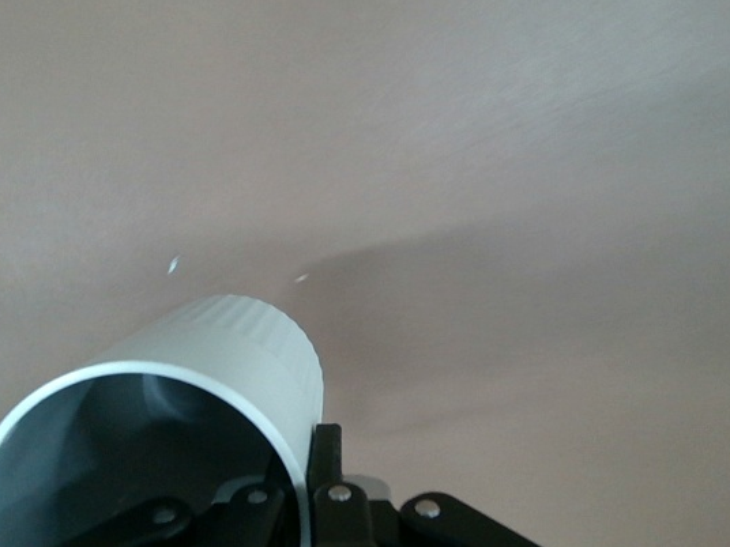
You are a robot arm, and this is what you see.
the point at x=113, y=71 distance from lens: 26.5 cm
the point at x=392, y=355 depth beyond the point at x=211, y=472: 10.7 cm
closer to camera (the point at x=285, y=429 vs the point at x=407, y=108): the point at x=285, y=429
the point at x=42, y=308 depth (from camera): 29.0 cm
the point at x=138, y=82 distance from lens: 26.6 cm
